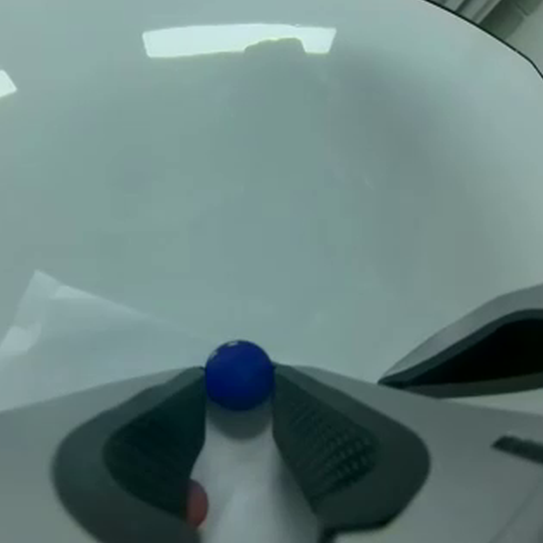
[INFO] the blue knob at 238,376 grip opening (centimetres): 2.8
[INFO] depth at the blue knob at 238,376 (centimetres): 9.9
